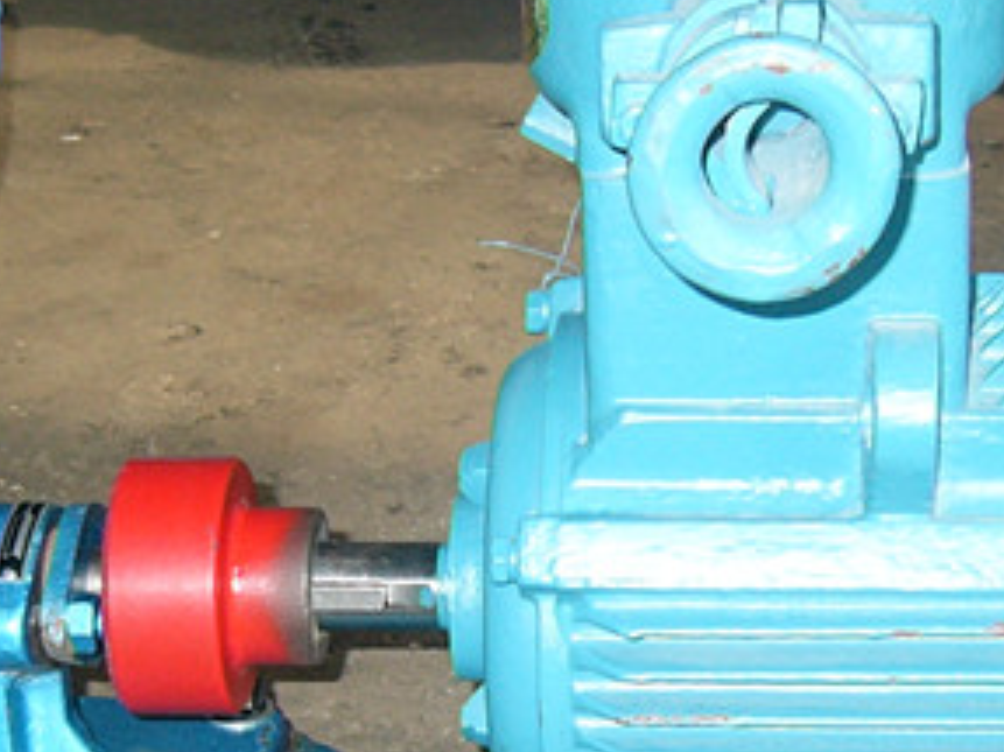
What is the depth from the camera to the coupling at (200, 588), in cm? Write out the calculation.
Opposite edges: (212, 458), (212, 718)
Physical size across the line of sight ≈ 8.3 cm
Size in the image = 718 − 458 = 260 px
Focal length ≈ 2830 px
Distance = focal length × physical size ÷ size in the image = 2830 × 8.3 ÷ 260 = 90.3 cm
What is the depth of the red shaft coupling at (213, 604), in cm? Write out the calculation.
Opposite edges: (211, 457), (211, 718)
Physical size across the line of sight ≈ 8.2 cm
Size in the image = 718 − 457 = 261 px
Distance = focal length × physical size ÷ size in the image = 2830 × 8.2 ÷ 261 = 88.9 cm
